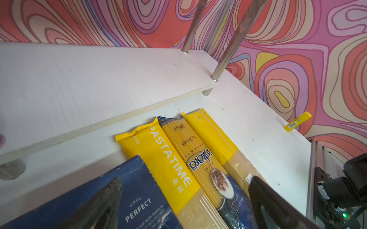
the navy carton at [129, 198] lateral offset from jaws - left: 6.3 centimetres
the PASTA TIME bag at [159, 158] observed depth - 22.7 centimetres
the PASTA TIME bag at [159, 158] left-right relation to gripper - left
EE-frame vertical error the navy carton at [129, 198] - down: 6.1 centimetres
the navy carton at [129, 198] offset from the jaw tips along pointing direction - 3.0 centimetres
